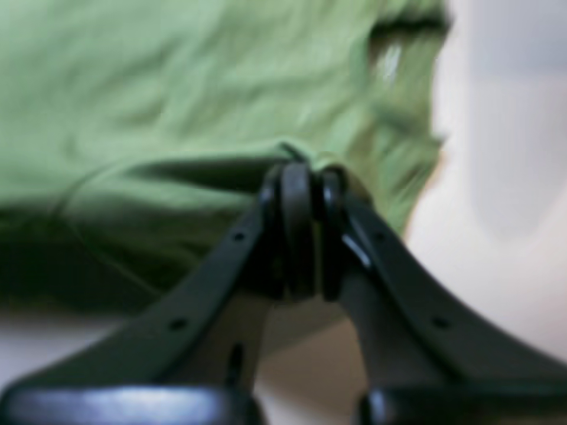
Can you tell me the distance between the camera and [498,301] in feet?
0.750

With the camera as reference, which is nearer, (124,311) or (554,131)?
(124,311)

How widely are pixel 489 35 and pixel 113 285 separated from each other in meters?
0.398

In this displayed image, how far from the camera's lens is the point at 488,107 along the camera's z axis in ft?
0.928

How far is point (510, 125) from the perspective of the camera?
0.279 m

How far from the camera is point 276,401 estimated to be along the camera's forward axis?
7.80 inches

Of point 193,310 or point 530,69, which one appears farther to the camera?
point 530,69

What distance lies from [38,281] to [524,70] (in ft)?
1.424

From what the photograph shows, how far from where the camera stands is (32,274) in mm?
203

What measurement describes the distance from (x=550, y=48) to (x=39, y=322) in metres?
0.491

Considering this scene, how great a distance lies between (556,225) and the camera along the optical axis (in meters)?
0.252

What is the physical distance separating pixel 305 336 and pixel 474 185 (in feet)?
0.608

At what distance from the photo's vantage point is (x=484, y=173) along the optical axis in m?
0.262

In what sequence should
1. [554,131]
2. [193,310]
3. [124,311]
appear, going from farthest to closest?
[554,131]
[124,311]
[193,310]

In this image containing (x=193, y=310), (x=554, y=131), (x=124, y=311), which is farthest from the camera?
(x=554, y=131)

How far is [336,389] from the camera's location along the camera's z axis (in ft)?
0.660

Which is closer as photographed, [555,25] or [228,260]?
[228,260]

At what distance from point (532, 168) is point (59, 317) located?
1.210ft

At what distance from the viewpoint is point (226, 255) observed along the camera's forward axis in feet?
0.261

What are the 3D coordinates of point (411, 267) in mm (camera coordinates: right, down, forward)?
(28, 12, 70)

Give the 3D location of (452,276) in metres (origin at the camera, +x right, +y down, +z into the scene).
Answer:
(0.127, 0.048, 0.233)

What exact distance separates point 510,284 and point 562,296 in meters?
0.045

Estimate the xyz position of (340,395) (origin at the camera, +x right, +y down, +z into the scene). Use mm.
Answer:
(36, 115, 200)
